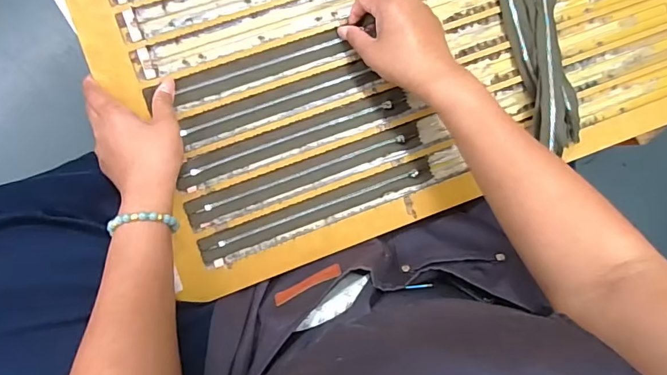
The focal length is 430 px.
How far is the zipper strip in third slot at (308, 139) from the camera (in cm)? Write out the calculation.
Edges: (179, 178), (408, 100)
True size ≈ 25.6 cm
Size in the image = sqrt((408 - 179)^2 + (178 - 100)^2) = 242 px
Distance from the camera = focal length * true size / size in the image = 430 * 25.6 / 242 = 45.5 cm
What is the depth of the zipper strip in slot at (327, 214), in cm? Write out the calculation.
Edges: (200, 257), (428, 169)
True size ≈ 26.0 cm
Size in the image = sqrt((428 - 200)^2 + (257 - 169)^2) = 244 px
Distance from the camera = focal length * true size / size in the image = 430 * 26.0 / 244 = 45.8 cm
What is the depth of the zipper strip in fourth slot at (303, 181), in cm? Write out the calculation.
Edges: (188, 218), (418, 134)
True size ≈ 26.0 cm
Size in the image = sqrt((418 - 188)^2 + (218 - 134)^2) = 245 px
Distance from the camera = focal length * true size / size in the image = 430 * 26.0 / 245 = 45.6 cm
